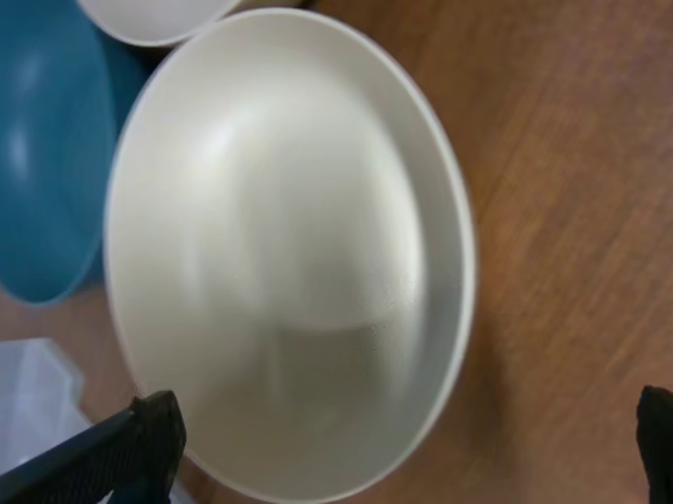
Q: Say whether the blue bowl at (53,79) is less than 0.72 meters from the pincer tips.
A: yes
Q: Measure the sideways offset of the white bowl at (289,245) from the jaws.
A: Maybe 0.059 meters left.
